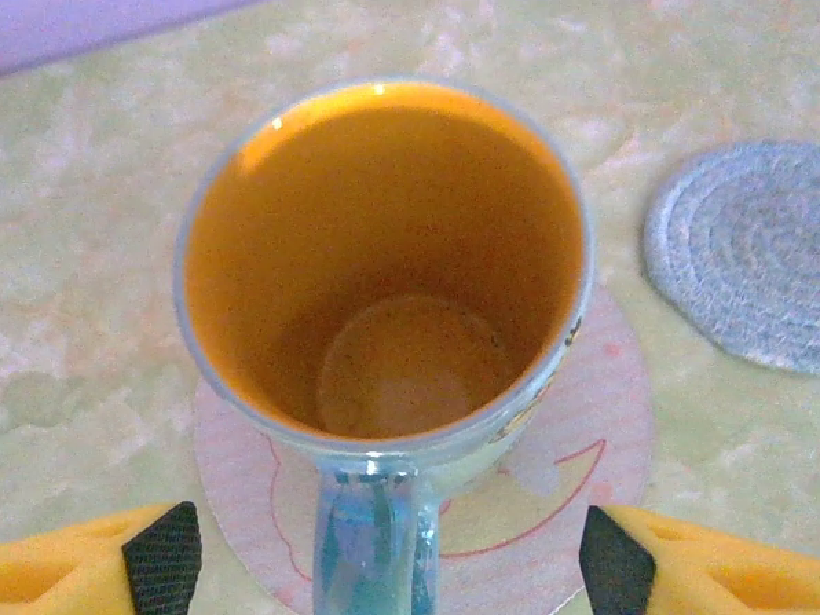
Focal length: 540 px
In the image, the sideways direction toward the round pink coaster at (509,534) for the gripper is right.
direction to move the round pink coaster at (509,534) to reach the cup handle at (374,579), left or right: left
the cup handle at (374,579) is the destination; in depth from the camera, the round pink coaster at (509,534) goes closer
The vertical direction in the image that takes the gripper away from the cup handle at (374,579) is up.
